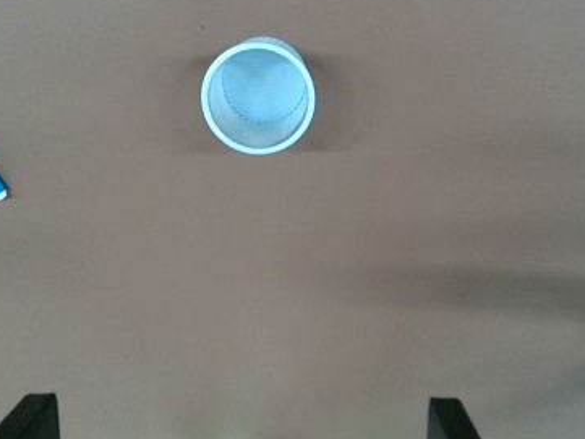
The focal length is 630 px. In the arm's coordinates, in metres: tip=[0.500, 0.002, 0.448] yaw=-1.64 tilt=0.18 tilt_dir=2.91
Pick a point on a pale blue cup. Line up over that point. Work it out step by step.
Pale blue cup: pixel (258, 96)
Spot straight below the gripper: (288, 118)
Gap right in the image ~ -0.028 m
Gap up in the image ~ 0.015 m
Image right, in the arm's axes = (cos(yaw), sin(yaw)) = (cos(-1.64), sin(-1.64)) = (-0.069, -0.998)
Image up, in the arm's axes = (-sin(yaw), cos(yaw)) = (0.998, -0.069)
Move = gap right * image right + gap up * image up = -0.028 * (-0.069, -0.998) + 0.015 * (0.998, -0.069) = (0.017, 0.027) m
Goal = tip + move = (0.500, 0.002) + (0.017, 0.027) = (0.517, 0.029) m
Distance to move = sqrt(0.017**2 + 0.027**2) = 0.032 m
Lined up before the move (within 0.02 m)? 0.032 >= 0.02, so no
